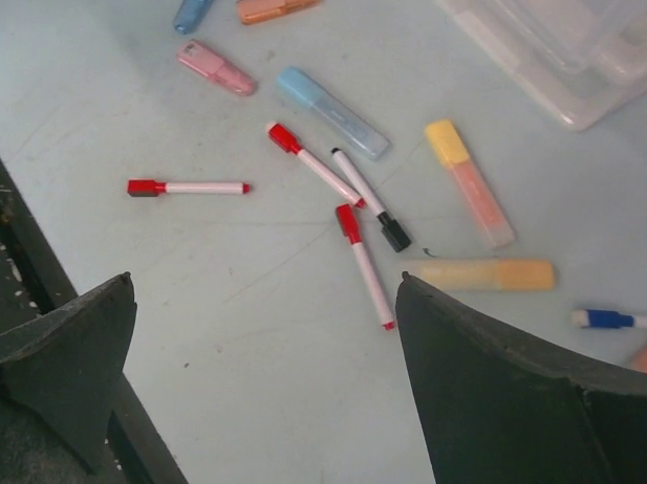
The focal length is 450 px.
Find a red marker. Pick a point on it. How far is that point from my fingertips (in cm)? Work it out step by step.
Where the fingertips would meet: at (265, 284), depth ≈ 14.9 cm
Red marker: at (141, 188), depth ≈ 38.8 cm
Forward = object depth - fingertip depth = 38.8 - 14.9 = 23.9 cm
Right of the fingertips ≈ -10.9 cm
Down from the fingertips ≈ -5.5 cm
Straight-line distance = sqrt(forward^2 + right^2 + down^2) = sqrt(23.9^2 + (-10.9)^2 + (-5.5)^2) = 26.8 cm
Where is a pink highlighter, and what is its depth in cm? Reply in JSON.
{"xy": [196, 57], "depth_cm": 42.7}
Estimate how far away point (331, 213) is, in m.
0.380
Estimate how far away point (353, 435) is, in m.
0.325
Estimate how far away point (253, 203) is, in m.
0.389
